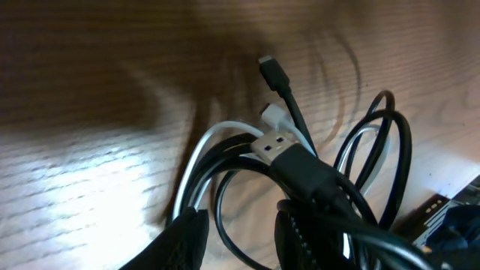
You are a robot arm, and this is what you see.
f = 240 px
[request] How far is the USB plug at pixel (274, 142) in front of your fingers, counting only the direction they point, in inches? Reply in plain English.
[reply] In the pointing direction, the distance still to close between the jaws and the USB plug at pixel (274, 142) is 0.6 in.
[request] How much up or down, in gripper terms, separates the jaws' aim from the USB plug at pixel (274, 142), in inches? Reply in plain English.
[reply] Viewed through the wrist-mounted camera, the USB plug at pixel (274, 142) is displaced vertically from the gripper's boresight by 1.0 in up.
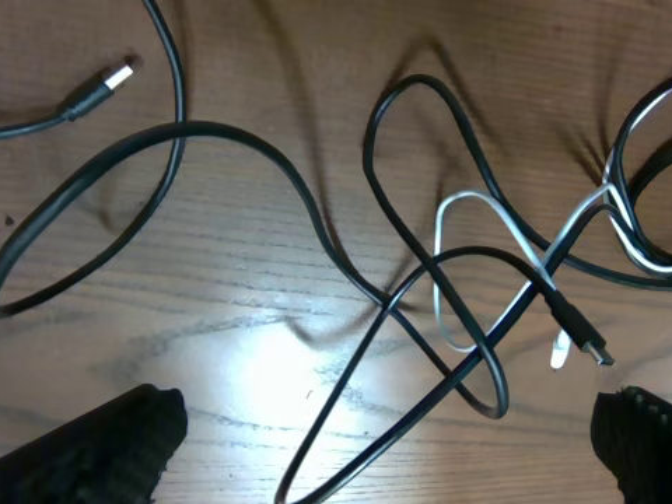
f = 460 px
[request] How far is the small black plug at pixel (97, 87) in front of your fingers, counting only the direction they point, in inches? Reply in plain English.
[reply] In the pointing direction, the distance still to close between the jaws and the small black plug at pixel (97, 87) is 5.3 in.
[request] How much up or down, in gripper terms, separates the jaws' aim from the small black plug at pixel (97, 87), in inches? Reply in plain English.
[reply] Viewed through the wrist-mounted camera, the small black plug at pixel (97, 87) is displaced vertically from the gripper's boresight by 2.0 in up.
